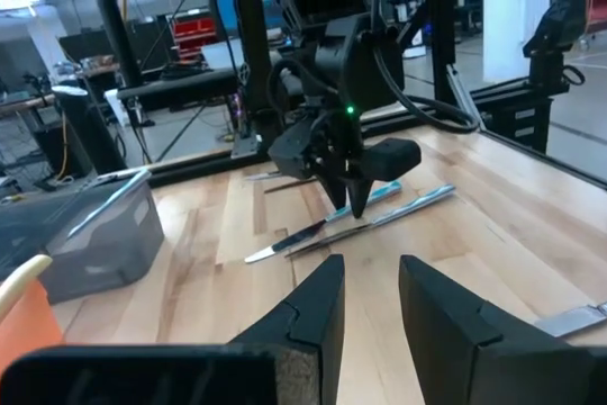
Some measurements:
Ignoring left-right and up-down, how far ahead of the fingers along the gripper's axis is the orange bin at column 17, row 326? Report lengths in centimeters. Just the number. 13.8
In the gripper's own frame, where vertically is the orange bin at column 17, row 326 compared with the gripper's line of pointing? Report lengths in centimeters. Just the number. Count down as positive. 13.1
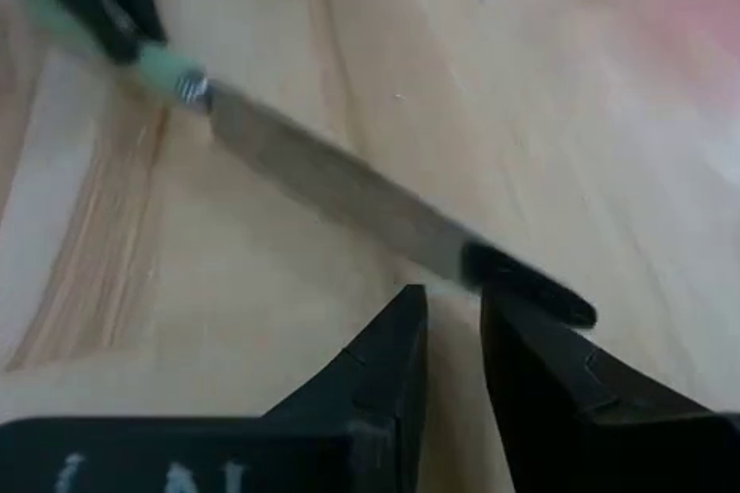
Ignoring left-right and up-down, how far ahead of the fingers along the gripper's axis is the blade at column 332, row 180? Report lengths in centimeters. Just the number. 3.7
In the gripper's own frame, where vertically is the blade at column 332, row 180 compared with the gripper's line of pointing? Report lengths in centimeters. Just the number. Positive means down. -1.9
